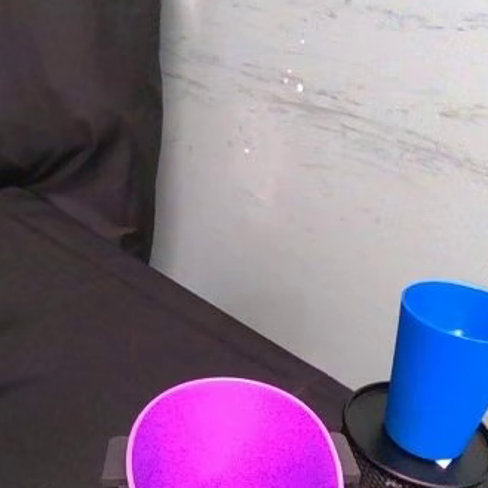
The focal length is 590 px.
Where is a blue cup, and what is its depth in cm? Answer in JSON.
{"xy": [473, 361], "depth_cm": 27.1}
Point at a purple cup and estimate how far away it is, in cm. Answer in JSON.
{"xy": [233, 465], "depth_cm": 16.8}
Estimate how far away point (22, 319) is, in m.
0.570
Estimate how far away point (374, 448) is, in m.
0.316
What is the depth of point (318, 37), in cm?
75.1
